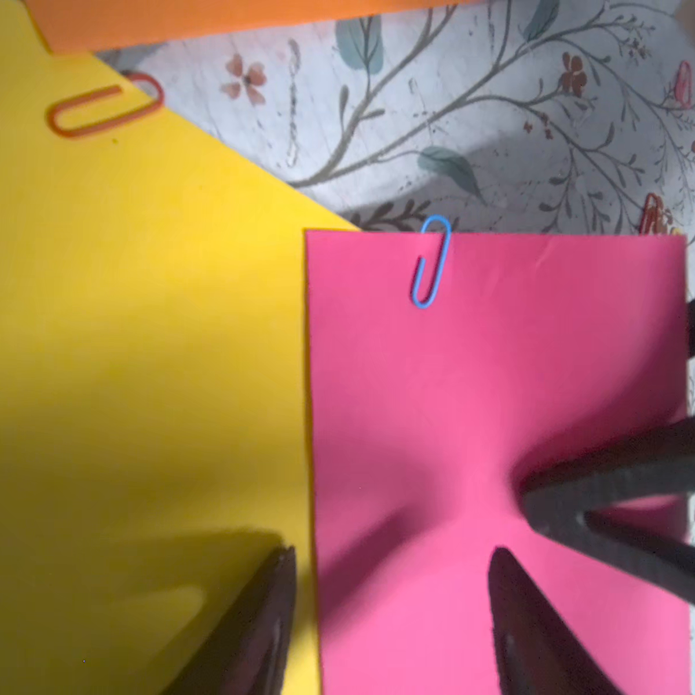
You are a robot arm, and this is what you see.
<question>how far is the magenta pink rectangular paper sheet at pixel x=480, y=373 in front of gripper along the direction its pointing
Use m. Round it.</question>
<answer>0.03 m or so.</answer>
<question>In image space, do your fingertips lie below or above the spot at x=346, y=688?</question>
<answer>In the picture, the fingertips are above the spot at x=346, y=688.</answer>
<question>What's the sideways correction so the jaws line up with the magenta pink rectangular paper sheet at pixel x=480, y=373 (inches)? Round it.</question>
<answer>Estimate: 1 in right.</answer>
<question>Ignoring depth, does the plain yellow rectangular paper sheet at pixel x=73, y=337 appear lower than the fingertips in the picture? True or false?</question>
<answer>False.</answer>
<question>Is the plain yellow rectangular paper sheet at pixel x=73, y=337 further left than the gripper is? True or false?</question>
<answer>true</answer>
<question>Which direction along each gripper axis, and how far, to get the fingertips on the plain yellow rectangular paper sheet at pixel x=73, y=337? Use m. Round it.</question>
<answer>Move the gripper 0.06 m left, 0.05 m up and 0.01 m forward.</answer>
